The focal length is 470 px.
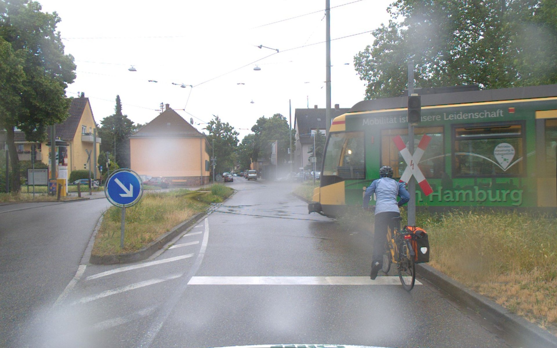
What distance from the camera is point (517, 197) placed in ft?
35.9

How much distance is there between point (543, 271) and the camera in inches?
245

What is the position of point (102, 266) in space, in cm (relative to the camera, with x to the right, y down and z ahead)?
(-313, 158, 812)

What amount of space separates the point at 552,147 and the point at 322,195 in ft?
18.9

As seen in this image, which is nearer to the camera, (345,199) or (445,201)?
(445,201)

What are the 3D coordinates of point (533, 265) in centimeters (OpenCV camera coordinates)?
(347, 124, 650)

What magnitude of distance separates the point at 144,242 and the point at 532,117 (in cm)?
900

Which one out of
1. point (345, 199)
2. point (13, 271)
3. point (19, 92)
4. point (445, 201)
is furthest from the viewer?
point (19, 92)

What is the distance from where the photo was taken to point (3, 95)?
25.0 meters

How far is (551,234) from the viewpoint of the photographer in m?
7.71

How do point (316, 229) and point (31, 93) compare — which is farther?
point (31, 93)

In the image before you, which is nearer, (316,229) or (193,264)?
(193,264)

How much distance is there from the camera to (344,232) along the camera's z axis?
1176 cm

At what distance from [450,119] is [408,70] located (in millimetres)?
22221

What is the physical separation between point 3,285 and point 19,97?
23.1 m

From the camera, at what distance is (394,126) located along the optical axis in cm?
1214

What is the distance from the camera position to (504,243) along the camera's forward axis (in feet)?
23.1

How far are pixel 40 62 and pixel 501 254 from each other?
1145 inches

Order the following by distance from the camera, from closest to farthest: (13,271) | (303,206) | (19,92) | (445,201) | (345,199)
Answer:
(13,271)
(445,201)
(345,199)
(303,206)
(19,92)

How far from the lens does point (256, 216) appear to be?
16.4 m

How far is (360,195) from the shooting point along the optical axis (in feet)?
41.1

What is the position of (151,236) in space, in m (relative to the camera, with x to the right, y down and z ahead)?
(-2.63, 1.25, 9.39)

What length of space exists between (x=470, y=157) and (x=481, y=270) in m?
3.63
